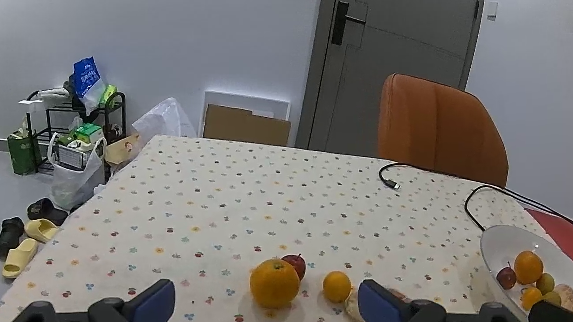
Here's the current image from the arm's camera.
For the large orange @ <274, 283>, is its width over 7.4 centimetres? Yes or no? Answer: No.
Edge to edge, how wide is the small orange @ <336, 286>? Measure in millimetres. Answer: Approximately 25 millimetres.
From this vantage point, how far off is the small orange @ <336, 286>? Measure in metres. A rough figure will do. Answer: Approximately 0.26 metres.
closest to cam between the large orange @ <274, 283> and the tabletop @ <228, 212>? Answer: The large orange.
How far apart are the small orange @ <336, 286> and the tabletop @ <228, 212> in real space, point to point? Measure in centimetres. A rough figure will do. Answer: Approximately 16 centimetres.
